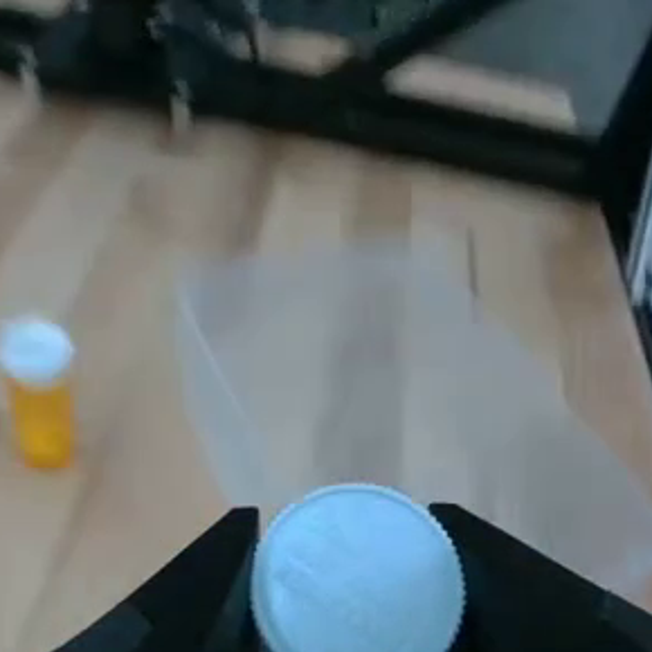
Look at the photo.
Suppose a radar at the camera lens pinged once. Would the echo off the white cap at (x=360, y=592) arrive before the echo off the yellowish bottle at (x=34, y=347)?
Yes.
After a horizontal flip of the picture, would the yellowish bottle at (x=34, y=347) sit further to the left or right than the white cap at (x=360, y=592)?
Right.
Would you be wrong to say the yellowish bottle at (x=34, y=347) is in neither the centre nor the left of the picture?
Yes.
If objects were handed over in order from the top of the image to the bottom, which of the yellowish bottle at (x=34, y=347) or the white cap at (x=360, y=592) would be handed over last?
The white cap.
